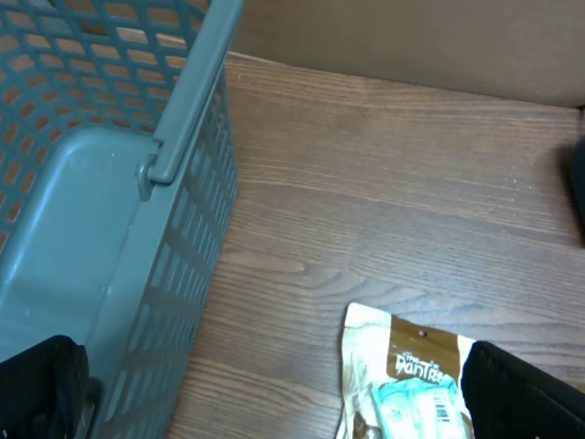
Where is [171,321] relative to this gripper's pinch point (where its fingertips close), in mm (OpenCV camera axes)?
(-78, 37, 177)

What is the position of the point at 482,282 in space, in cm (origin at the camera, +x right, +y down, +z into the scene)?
(19.7, 6.6, 42.5)

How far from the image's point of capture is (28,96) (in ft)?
1.278

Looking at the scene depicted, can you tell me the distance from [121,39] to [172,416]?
350 mm

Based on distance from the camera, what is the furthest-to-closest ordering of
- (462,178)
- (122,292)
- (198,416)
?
1. (462,178)
2. (198,416)
3. (122,292)

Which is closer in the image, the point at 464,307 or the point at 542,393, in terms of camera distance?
the point at 542,393

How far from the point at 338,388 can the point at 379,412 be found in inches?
2.55

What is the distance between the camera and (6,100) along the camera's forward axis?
1.204 ft

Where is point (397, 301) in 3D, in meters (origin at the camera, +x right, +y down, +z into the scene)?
(0.109, 0.086, 0.421)

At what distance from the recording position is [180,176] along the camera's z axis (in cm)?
17.3

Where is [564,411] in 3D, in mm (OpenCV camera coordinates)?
(45, 32, 68)

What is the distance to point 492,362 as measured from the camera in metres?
0.087

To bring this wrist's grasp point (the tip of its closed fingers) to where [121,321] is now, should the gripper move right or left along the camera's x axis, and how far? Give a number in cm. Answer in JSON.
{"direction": "left", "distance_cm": 5.8}

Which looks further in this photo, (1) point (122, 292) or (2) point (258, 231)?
(2) point (258, 231)

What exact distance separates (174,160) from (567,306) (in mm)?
425

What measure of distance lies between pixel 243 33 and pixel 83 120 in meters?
0.225

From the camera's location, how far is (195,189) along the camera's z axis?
253 millimetres

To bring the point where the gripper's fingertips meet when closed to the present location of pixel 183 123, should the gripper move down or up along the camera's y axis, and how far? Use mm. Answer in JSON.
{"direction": "up", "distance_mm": 76}

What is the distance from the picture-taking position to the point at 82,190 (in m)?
0.455

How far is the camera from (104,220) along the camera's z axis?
1.454ft

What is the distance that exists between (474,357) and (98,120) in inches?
19.15

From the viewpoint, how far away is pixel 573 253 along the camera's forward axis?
431mm

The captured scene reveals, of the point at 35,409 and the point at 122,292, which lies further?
the point at 122,292

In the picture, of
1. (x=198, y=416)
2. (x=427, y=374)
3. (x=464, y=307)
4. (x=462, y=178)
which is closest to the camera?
(x=427, y=374)

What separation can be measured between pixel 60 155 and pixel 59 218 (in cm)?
8.0

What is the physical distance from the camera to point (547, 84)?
0.467 m

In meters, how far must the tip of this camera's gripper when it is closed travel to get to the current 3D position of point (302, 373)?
0.330
